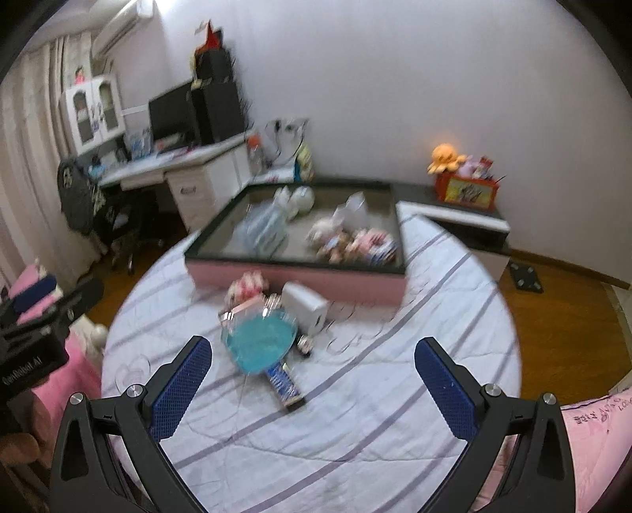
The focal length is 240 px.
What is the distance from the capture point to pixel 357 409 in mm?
189

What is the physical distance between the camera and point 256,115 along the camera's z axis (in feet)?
4.20

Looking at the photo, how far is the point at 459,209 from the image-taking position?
103.8 cm

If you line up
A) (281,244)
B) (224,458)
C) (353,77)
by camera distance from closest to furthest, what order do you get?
1. (224,458)
2. (281,244)
3. (353,77)

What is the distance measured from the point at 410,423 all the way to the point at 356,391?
61 mm

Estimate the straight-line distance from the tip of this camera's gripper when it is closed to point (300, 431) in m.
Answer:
0.11

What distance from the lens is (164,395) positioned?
2.49 inches

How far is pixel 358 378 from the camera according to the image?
21.2cm

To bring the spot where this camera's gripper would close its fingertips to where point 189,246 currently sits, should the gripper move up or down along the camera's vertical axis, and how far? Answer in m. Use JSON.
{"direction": "up", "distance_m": 0.070}

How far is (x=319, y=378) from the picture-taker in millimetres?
217

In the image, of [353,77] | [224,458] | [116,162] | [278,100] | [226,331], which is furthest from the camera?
[116,162]

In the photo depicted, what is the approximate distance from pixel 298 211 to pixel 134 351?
0.35 m

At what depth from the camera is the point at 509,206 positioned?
112.5cm

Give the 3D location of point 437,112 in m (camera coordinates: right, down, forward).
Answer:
(0.674, -0.848, 0.969)

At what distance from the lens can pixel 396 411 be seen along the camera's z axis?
18.0 cm

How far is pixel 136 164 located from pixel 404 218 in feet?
6.50

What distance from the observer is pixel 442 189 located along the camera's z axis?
107.3 cm

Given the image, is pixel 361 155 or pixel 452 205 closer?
pixel 452 205

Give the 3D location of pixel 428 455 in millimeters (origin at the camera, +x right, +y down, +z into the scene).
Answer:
(98, 155, 142)

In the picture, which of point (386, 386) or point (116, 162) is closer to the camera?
point (386, 386)

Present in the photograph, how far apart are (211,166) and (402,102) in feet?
3.47

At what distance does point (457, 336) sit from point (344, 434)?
158 mm

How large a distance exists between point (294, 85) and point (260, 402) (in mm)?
1484

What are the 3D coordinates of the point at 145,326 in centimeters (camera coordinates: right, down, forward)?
(-22.9, 7.7, 27.2)

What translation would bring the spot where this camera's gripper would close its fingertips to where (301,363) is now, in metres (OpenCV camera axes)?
(-0.011, 0.056, 0.103)

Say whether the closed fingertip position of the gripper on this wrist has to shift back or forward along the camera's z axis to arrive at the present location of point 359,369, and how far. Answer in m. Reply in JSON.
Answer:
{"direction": "forward", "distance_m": 0.090}

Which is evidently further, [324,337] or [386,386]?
[324,337]
